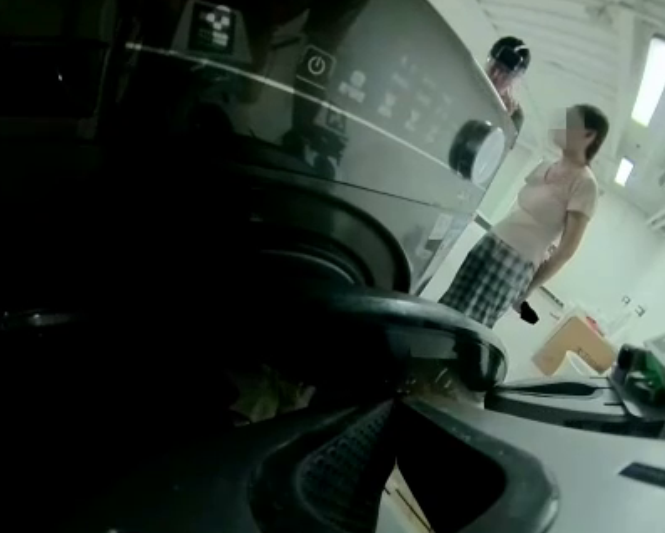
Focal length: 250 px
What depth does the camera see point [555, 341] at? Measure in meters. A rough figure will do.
About 1.7 metres.
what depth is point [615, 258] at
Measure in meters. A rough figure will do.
About 2.9 metres.
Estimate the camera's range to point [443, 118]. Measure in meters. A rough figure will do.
About 0.2 metres.
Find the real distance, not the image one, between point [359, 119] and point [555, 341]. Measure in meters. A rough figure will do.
About 2.7 metres.
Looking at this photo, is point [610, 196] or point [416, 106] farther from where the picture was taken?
Point [610, 196].
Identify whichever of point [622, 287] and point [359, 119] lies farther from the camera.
Point [622, 287].
